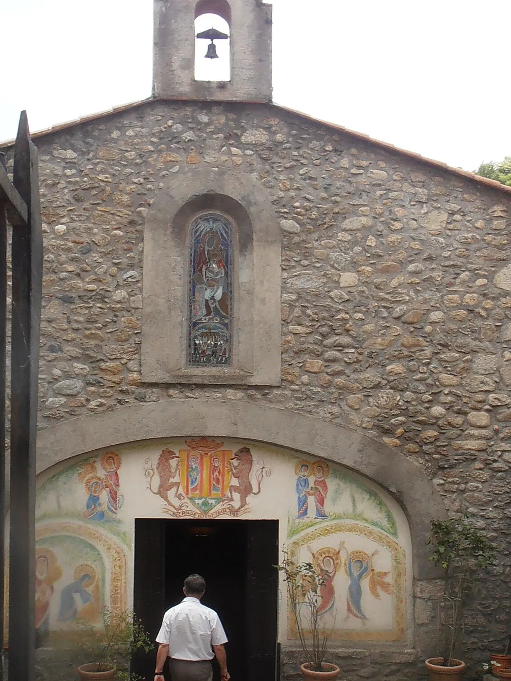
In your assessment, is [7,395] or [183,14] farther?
[183,14]

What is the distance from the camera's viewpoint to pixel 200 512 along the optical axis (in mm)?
9078

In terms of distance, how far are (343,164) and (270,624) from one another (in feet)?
17.6

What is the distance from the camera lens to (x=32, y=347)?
2051mm

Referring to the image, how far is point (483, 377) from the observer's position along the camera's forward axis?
941 centimetres

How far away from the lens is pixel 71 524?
8.83 m

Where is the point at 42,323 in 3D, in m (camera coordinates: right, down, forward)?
(-2.53, -0.21, 9.41)

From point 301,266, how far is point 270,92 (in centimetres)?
212

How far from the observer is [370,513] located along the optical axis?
9218mm

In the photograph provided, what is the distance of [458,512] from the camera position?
9.13 metres

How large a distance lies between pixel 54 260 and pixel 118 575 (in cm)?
363

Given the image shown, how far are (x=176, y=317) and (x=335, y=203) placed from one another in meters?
2.27

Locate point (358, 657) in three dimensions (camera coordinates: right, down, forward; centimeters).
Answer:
(113, 351, 885)

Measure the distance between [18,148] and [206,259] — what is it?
7.34 meters

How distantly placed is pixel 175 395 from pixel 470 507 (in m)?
3.53

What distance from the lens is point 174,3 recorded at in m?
9.76

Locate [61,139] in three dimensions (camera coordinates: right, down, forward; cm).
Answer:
(-224, -231, 928)

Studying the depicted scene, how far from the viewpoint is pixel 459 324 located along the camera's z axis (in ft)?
31.1

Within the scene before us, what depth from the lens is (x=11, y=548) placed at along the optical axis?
1.96 metres
